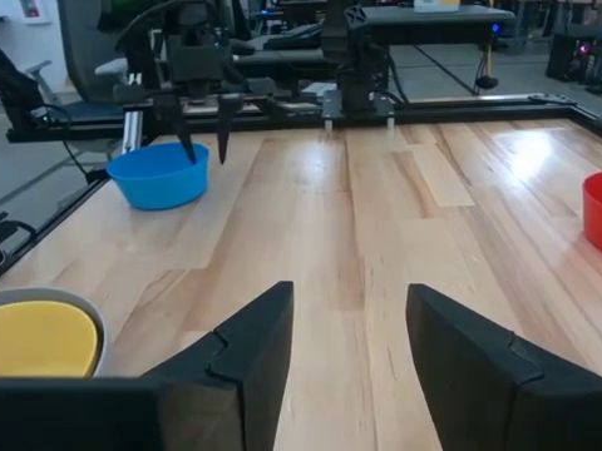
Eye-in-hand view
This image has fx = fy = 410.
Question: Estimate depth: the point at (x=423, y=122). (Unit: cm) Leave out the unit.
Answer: 71.1

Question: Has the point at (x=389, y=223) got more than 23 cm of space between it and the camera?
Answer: yes

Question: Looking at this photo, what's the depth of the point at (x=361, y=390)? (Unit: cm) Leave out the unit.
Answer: 25.2

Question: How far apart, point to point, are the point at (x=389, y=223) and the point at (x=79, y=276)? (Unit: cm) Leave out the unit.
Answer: 30.3

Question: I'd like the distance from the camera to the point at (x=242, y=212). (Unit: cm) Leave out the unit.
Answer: 46.8

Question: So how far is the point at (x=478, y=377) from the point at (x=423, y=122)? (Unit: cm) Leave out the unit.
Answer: 70.3

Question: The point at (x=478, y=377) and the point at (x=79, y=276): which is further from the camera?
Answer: point at (x=79, y=276)

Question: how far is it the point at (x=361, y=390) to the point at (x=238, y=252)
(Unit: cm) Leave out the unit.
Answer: 19.1

